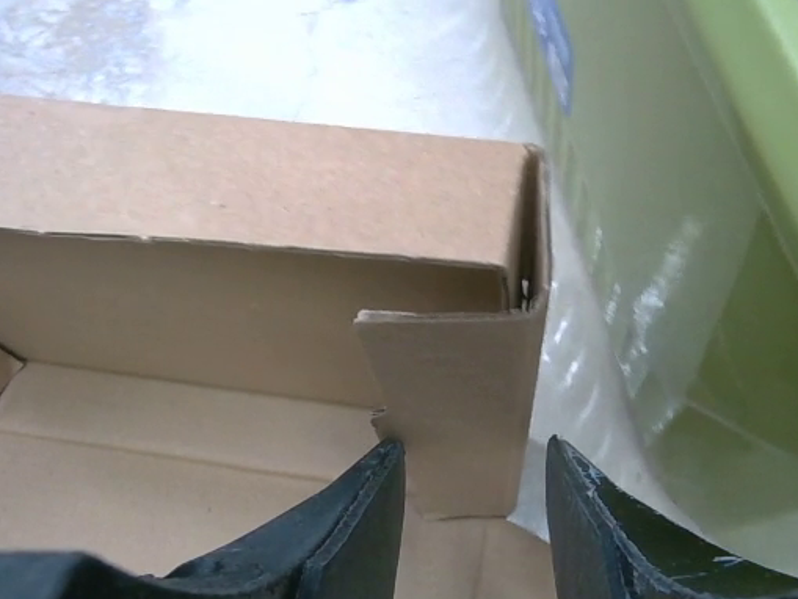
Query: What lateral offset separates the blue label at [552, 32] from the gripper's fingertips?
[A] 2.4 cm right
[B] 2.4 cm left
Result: A
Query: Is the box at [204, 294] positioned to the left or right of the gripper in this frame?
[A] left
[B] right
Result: A
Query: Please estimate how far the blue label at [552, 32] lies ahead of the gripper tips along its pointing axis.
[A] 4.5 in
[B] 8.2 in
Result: A
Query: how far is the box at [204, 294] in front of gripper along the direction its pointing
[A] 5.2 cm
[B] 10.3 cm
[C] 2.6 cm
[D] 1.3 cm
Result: D
